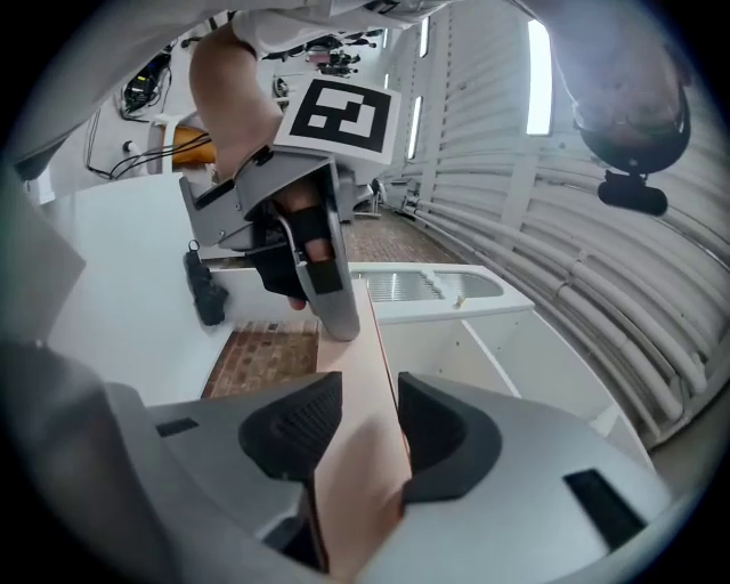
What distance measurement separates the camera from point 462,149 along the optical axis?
1844 millimetres

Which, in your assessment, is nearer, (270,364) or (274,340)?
(270,364)

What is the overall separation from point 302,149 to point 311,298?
0.09 m

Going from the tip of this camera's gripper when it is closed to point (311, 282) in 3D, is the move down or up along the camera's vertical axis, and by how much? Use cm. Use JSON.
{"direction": "up", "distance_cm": 5.9}

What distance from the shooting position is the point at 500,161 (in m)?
1.32

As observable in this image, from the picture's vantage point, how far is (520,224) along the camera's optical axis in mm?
1217

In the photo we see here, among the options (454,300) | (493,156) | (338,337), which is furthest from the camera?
(493,156)

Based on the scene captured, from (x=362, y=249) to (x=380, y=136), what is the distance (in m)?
1.59

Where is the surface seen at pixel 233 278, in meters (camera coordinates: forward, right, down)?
(0.547, -0.503, -0.047)

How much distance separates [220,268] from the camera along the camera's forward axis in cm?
110.0

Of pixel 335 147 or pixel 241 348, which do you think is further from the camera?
pixel 241 348

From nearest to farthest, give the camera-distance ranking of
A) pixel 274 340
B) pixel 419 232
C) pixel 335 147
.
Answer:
pixel 335 147 < pixel 274 340 < pixel 419 232

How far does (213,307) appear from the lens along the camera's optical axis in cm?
50.4

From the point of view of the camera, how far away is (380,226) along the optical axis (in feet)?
8.29

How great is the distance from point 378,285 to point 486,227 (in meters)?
1.44

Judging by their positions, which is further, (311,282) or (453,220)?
(453,220)

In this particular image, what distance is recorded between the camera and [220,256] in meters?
1.03

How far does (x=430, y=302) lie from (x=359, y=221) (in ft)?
8.47

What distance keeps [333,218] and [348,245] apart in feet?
5.44

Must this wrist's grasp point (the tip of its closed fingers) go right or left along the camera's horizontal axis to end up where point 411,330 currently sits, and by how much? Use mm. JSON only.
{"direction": "right", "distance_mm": 106}

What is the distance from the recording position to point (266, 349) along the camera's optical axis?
2.069ft

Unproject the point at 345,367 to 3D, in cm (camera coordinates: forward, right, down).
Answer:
(12.8, -1.8, 6.0)

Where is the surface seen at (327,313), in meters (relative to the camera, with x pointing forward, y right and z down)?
(0.123, -0.029, 0.016)

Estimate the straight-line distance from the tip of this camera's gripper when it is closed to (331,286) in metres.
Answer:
0.06

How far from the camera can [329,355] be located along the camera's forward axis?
138mm

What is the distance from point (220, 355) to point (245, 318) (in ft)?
0.62

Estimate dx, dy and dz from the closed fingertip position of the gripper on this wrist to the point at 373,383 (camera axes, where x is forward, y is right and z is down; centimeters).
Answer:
(1.2, 1.1, 1.5)
